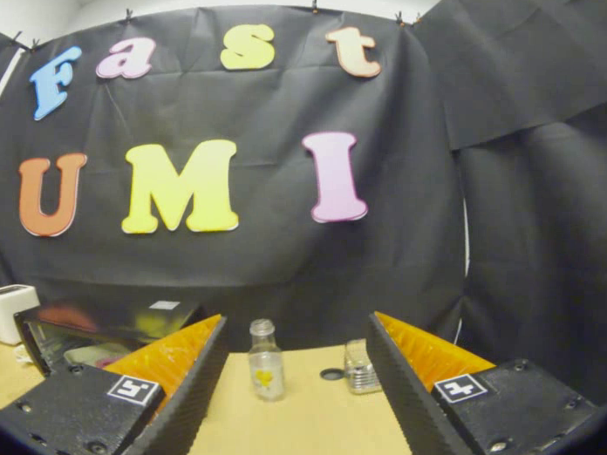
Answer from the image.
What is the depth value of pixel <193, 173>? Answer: It's roughly 0.779 meters from the lens.
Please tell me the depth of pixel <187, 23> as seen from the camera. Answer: Its depth is about 0.763 meters.
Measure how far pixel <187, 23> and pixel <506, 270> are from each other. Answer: It comes to 1.534 meters.
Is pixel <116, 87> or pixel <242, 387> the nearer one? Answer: Pixel <242, 387>, by the look of it.
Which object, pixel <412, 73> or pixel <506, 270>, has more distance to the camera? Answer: The farther one is pixel <412, 73>.
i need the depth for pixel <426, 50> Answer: It's roughly 0.868 meters from the lens.
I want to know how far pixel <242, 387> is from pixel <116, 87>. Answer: It's about 1.101 meters.
